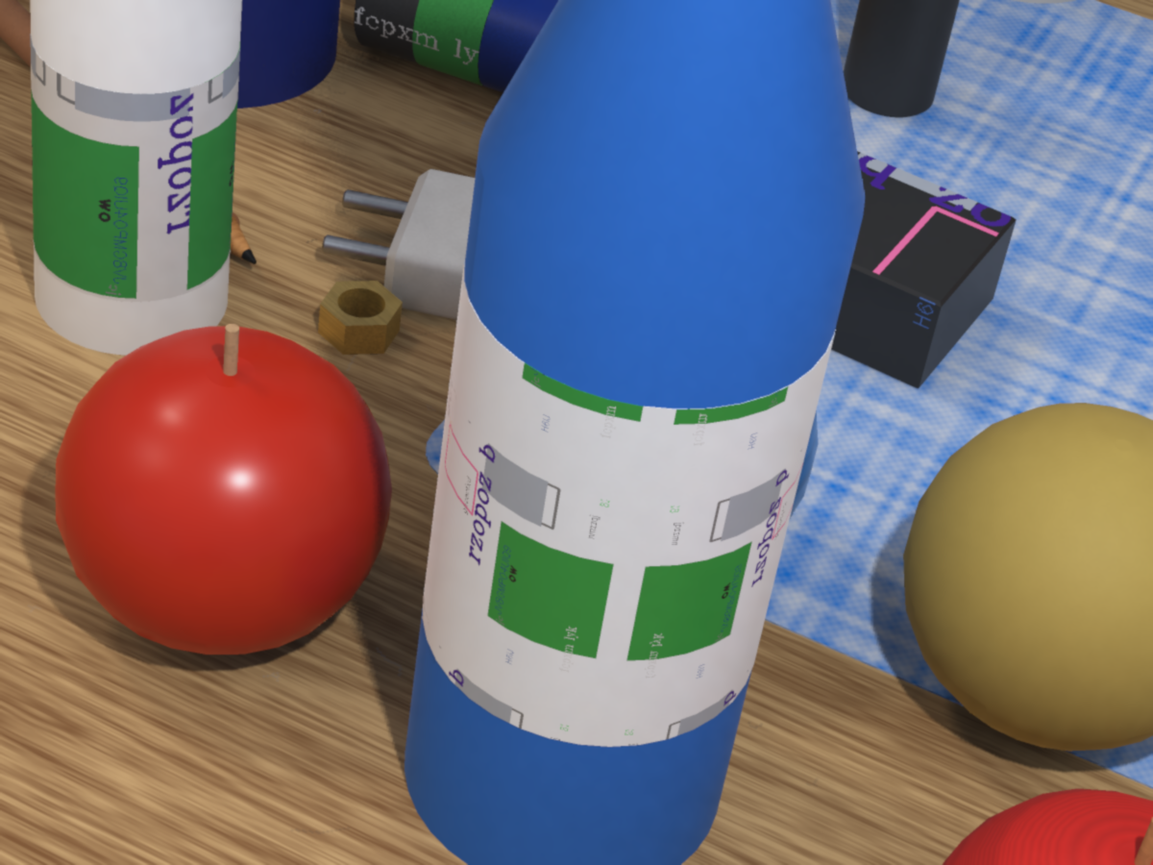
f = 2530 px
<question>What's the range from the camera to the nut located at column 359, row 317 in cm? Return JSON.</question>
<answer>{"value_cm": 56.1}</answer>
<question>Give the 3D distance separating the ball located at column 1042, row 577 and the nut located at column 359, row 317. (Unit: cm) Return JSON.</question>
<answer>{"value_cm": 17.6}</answer>
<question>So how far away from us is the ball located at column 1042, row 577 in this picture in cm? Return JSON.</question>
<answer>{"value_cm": 45.6}</answer>
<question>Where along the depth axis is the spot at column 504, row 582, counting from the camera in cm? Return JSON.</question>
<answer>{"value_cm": 41.3}</answer>
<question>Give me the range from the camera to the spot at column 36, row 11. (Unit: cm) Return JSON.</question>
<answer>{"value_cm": 51.0}</answer>
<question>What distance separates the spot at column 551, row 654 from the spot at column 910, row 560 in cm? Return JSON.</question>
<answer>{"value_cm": 9.5}</answer>
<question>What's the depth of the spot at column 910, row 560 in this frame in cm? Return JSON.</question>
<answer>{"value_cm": 48.2}</answer>
